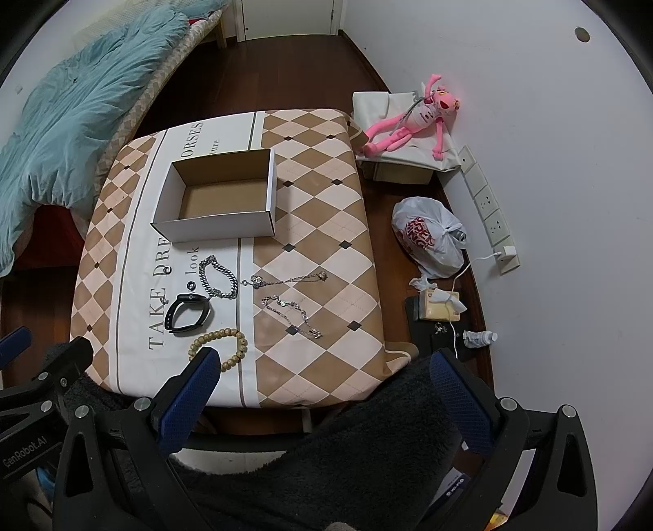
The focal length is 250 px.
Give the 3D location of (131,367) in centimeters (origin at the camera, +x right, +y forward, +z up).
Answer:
(-30.6, 29.1, -14.2)

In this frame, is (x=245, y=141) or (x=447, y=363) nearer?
(x=447, y=363)

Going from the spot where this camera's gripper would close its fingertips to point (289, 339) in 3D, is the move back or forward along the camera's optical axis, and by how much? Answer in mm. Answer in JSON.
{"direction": "forward", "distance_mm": 200}

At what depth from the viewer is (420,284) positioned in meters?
0.81

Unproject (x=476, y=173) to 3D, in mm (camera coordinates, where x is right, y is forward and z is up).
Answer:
(495, 660, 338)

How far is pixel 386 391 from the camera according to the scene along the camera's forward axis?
32.7cm

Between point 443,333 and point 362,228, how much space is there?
56.4 centimetres

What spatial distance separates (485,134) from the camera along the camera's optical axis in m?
0.56

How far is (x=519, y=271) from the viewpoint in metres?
0.56

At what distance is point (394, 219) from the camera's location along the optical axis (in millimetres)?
823

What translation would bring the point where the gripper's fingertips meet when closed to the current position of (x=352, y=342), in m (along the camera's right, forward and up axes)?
(0.036, 0.204, -0.051)

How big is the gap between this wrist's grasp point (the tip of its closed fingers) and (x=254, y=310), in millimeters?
231

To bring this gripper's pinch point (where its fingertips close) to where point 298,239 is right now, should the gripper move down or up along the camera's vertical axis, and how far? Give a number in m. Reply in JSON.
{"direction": "up", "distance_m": 0.093}

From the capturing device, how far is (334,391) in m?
0.31

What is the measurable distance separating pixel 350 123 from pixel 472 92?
46.7 cm

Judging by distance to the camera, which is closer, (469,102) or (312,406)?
(312,406)

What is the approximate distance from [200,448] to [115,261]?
1.156 feet

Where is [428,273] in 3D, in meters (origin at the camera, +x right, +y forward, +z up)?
(0.360, 0.822, 0.015)

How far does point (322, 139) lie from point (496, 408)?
50.0 centimetres

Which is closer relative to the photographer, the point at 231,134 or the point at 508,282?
the point at 231,134

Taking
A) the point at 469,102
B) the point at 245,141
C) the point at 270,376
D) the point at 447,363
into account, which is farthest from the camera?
the point at 469,102

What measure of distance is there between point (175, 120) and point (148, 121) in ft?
0.79

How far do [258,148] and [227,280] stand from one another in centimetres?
26.7

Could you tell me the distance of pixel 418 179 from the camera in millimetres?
857

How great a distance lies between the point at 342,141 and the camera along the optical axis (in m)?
0.45

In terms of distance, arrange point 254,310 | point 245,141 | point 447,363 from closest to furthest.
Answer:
point 447,363
point 254,310
point 245,141

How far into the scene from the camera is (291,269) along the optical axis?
35.9 centimetres
